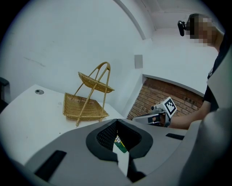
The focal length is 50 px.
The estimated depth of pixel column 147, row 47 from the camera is 705 mm.
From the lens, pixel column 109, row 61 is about 574 mm away.
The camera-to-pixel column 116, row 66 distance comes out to 654 mm.
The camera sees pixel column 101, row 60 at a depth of 520 mm.
